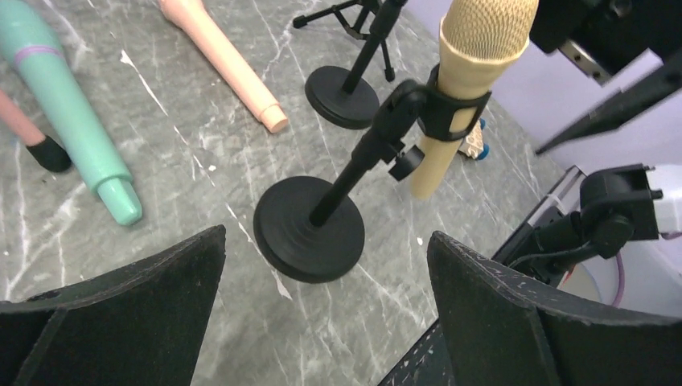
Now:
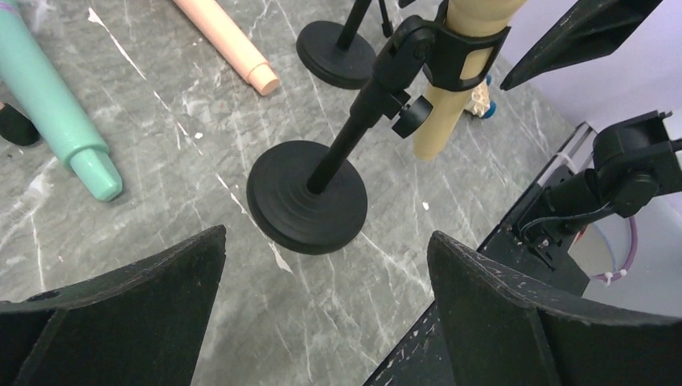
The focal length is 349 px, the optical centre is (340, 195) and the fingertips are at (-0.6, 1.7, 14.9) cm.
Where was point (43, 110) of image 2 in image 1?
[77, 142]
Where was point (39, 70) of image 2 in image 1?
[76, 105]
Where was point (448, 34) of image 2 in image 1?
[438, 96]
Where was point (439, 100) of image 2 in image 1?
[431, 148]
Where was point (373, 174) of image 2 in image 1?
[371, 209]
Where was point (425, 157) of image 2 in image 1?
[420, 195]
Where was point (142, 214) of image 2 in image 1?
[157, 239]
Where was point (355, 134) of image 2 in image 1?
[355, 174]
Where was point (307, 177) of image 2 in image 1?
[310, 210]
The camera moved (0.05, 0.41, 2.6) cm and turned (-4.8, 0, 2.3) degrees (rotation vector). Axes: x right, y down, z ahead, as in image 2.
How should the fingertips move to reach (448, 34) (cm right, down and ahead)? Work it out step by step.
Same point in image 1: (438, 96)
Lens distortion: small, but the shift is too small to rely on once the turn is undone
Depth ≈ 19.0 cm
Right of the camera ≈ 6.0 cm
Down from the camera ≈ -8.9 cm
Offset = (right, down, depth) − fingertips = (6.0, -8.9, 19.0) − (-0.6, 1.7, 14.9) = (6.6, -10.6, 4.1) cm
If I closed now, would that point be between the fingertips? no
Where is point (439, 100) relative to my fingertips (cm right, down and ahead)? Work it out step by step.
Same point in image 1: (431, 148)
Lens distortion: small
Without the rotation = (431, 148) rotated by (4.8, 0, -2.3) degrees = (430, 114)
Disparity in y = 114 − 100 = 14 px
Pixels from centre = 114 − 195 = -81 px
Depth = (focal length × move down − pixels from centre × move ahead) / disparity = (349 × 0.41 − (-81) × 2.6) / 14 = (143.09 − (-210.6)) / 14 = 353.69 / 14 = 25.3 cm
Right of the camera = (x − centre x) × depth / focal length = (439 − 340) × 25.3 / 349 = 7.2 cm
Down from the camera = (y − centre y) × depth / focal length = (100 − 195) × 25.3 / 349 = -6.9 cm
Offset = (right, down, depth) − fingertips = (7.2, -6.9, 25.3) − (-0.6, 1.7, 14.9) = (7.8, -8.6, 10.4) cm
If I closed now, would that point be between the fingertips? no
